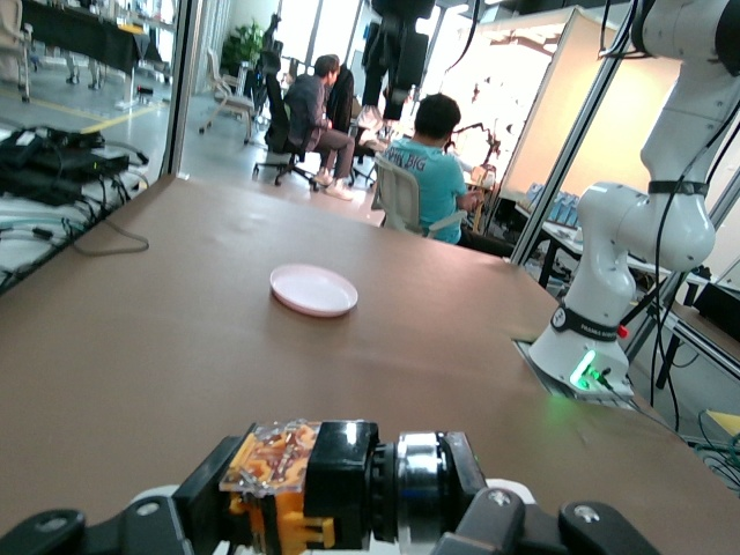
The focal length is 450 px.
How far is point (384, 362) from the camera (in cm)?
81.4
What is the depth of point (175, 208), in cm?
117.5
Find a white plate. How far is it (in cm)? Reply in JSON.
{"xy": [312, 289], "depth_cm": 96.3}
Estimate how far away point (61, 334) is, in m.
0.633
